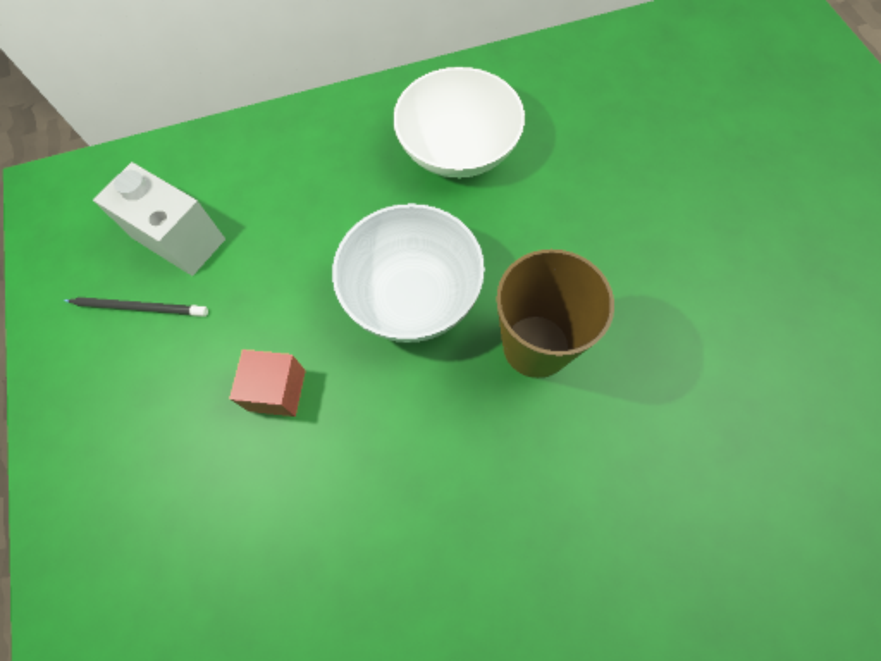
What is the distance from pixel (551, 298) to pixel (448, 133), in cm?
24.0
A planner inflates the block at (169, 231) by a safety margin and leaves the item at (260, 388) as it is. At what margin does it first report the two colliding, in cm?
12.4
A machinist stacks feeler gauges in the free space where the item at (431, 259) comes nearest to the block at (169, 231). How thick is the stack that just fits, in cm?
13.8
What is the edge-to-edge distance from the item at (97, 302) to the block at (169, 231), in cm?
3.4
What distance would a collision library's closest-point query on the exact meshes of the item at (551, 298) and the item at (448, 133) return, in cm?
13.9
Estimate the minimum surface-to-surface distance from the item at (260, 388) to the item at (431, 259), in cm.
5.8
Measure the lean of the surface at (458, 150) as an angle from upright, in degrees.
90
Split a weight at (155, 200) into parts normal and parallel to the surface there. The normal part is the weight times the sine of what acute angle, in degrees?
89
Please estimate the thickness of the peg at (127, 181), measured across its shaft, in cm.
2.5
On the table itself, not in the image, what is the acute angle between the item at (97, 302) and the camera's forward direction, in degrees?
81
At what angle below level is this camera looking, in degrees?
68
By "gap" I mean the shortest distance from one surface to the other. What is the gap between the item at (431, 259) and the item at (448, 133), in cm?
5.2
